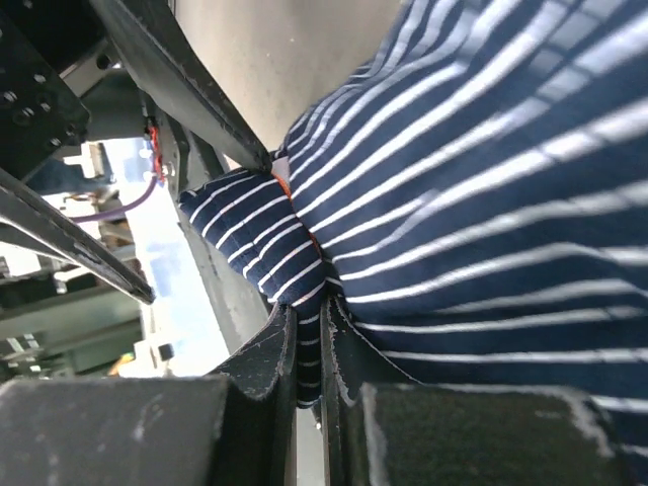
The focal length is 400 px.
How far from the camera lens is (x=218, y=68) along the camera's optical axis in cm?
23.0

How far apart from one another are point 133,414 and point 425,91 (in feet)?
0.268

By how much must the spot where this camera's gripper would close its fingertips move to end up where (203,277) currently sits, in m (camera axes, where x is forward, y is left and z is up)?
(0.211, 0.106, -0.008)

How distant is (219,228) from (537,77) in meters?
0.096

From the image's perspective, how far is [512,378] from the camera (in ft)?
0.272

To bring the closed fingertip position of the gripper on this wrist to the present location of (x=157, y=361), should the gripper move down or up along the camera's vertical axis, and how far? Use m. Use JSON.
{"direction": "down", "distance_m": 0.201}

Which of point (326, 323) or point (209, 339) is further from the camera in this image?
point (209, 339)

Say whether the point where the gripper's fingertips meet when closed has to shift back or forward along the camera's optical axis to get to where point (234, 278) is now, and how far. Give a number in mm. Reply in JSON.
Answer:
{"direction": "forward", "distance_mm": 142}

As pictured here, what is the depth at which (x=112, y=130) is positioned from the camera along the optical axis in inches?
13.93

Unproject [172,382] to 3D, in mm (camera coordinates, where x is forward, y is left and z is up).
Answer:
(34, 13, -12)

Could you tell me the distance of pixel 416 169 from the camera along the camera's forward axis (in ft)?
0.296

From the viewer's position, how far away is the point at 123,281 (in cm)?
11.8

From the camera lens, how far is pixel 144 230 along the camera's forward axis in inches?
27.06

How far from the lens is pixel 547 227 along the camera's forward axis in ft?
0.236

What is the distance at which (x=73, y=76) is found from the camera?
15.3 cm

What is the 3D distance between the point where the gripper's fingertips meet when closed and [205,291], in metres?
0.249

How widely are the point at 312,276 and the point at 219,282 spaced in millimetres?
217

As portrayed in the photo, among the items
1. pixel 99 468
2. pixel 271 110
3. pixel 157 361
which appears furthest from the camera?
pixel 157 361

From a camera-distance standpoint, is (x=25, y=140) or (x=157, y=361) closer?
(x=25, y=140)

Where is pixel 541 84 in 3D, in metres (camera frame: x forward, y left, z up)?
(0.070, -0.039, 0.029)

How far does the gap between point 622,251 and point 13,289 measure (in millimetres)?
4974

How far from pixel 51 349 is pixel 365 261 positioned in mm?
5420

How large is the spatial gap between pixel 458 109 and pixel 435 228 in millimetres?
25

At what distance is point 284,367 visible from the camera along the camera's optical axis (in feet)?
0.267

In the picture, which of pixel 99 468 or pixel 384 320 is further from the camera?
pixel 384 320

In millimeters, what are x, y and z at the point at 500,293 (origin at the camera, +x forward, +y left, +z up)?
(81, -36, -10)

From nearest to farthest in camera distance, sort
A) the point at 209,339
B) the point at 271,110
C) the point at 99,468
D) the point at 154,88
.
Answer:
the point at 99,468, the point at 154,88, the point at 271,110, the point at 209,339
